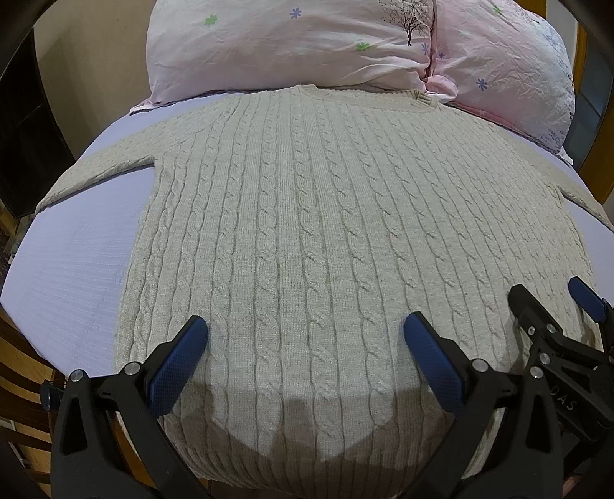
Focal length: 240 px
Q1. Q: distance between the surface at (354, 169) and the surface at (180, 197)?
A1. about 5.4 inches

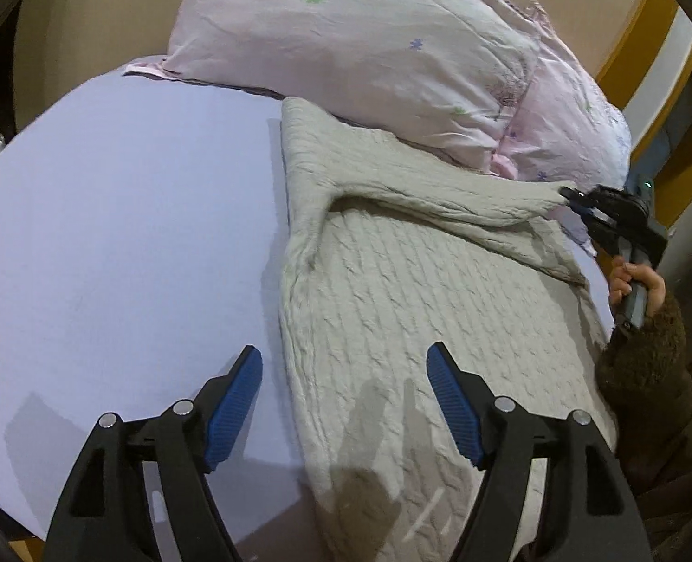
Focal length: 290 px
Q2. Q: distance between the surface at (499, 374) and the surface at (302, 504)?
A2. about 6.2 inches

